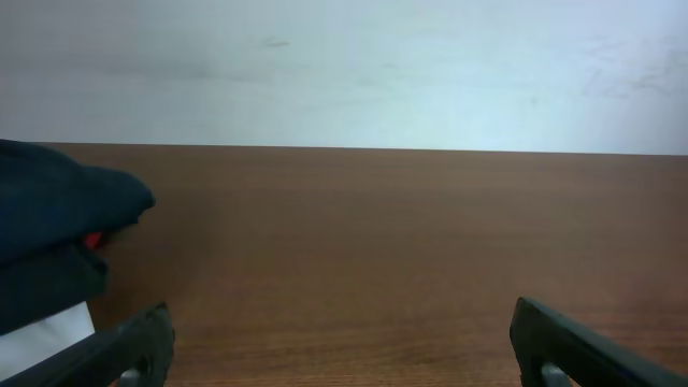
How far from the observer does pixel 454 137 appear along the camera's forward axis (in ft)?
2.134

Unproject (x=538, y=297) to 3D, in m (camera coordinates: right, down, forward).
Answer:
(0.191, 0.102, 0.344)

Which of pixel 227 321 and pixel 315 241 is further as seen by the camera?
pixel 315 241

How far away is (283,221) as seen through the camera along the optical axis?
429 millimetres

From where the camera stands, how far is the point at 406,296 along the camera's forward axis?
1.103 ft

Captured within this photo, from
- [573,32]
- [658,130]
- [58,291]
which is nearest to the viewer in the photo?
[58,291]

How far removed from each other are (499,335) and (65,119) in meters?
0.706

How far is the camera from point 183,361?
26.4 centimetres

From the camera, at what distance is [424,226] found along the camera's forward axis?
17.32 inches

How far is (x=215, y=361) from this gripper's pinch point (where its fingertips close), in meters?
0.218

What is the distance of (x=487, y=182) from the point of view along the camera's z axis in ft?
1.818

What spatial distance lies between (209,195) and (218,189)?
17mm

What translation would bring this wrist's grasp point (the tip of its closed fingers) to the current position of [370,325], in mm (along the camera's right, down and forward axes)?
(23, 80, 208)

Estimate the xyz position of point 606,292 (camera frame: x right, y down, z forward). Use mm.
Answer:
(268, 101, 354)

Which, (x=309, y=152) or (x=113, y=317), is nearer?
(x=113, y=317)

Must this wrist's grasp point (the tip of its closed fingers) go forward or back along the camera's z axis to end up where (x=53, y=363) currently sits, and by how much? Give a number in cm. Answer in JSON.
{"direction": "back", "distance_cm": 3.4}

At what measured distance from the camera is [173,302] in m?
0.312

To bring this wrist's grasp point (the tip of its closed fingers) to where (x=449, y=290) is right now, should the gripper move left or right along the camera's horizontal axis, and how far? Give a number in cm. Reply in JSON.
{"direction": "right", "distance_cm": 10.4}

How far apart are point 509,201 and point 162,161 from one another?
0.532 m

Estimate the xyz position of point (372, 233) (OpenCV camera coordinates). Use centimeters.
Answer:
(3.2, 4.7, 42.0)

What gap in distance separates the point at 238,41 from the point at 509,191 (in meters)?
0.480

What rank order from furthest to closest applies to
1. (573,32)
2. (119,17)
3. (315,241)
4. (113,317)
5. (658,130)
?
(658,130), (573,32), (119,17), (315,241), (113,317)

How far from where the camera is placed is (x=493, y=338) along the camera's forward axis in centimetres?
29.9

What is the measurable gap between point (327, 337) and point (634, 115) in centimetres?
73.4

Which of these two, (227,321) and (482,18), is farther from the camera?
(482,18)

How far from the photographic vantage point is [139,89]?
1.850 ft

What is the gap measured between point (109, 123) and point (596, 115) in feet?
2.885
